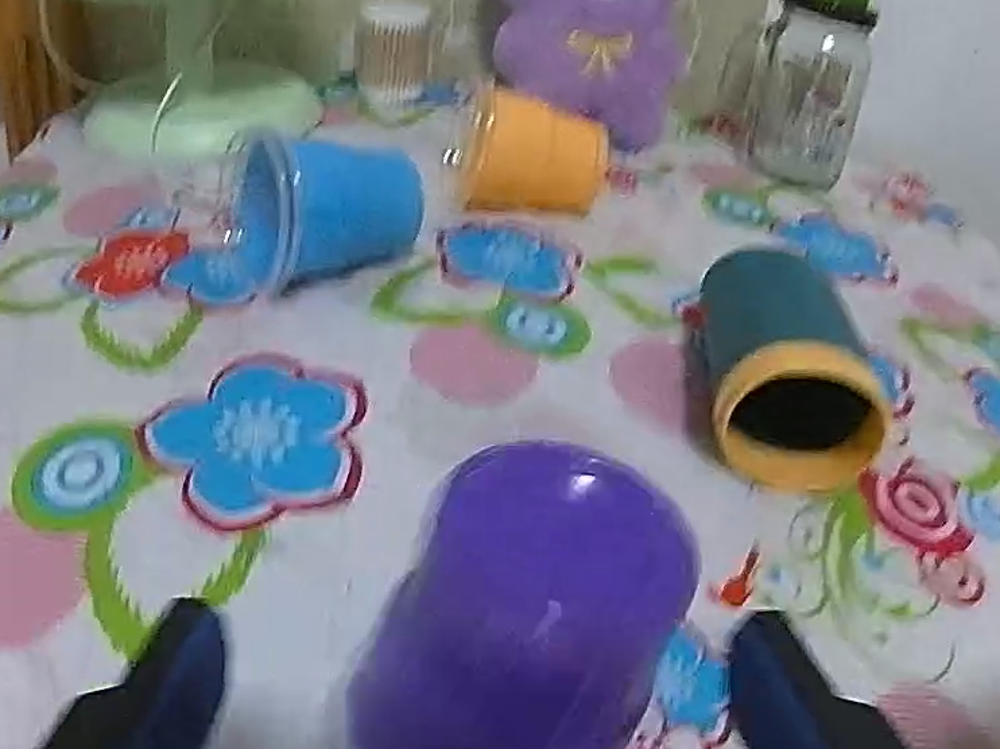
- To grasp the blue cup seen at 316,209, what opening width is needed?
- 60mm
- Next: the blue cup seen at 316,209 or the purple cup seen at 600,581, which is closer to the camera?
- The purple cup
